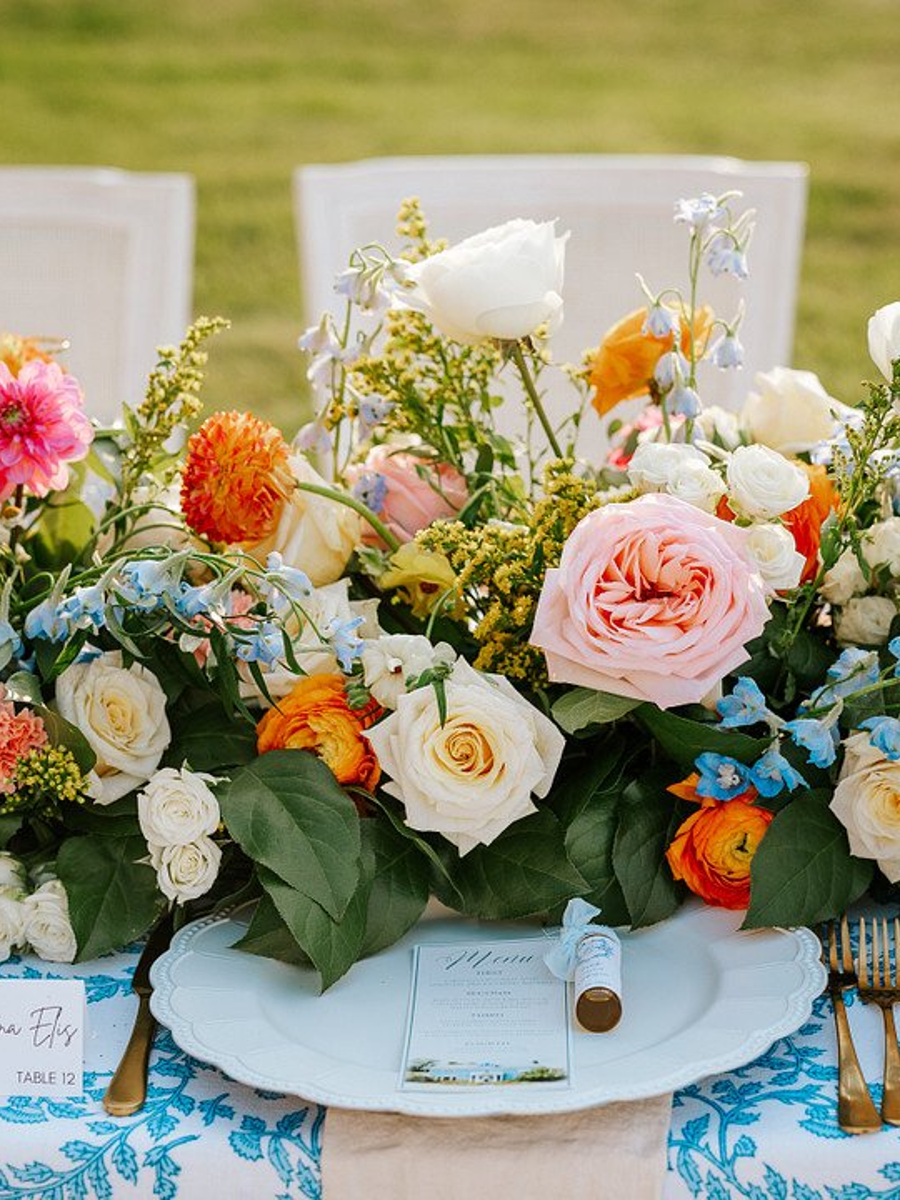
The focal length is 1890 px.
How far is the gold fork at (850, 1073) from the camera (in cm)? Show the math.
Opposite edges: (829, 926), (862, 1134)
Real size parallel to the image plane ~ 12.8 cm
Apparent size = sqrt((862 - 829)**2 + (1134 - 926)**2) = 211 px
Distance = focal length * real size / apparent size = 1890 * 12.8 / 211 = 114.7 cm
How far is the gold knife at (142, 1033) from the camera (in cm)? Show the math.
Opposite edges: (171, 908), (120, 1117)
Real size parallel to the image plane ~ 13.2 cm
Apparent size = sqrt((171 - 120)**2 + (1117 - 908)**2) = 215 px
Distance = focal length * real size / apparent size = 1890 * 13.2 / 215 = 116.0 cm
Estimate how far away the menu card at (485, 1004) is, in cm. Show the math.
Opposite edges: (408, 1012), (568, 1012)
Real size parallel to the image plane ~ 10.1 cm
Apparent size = 568 - 408 = 160 px
Distance = focal length * real size / apparent size = 1890 * 10.1 / 160 = 119.3 cm
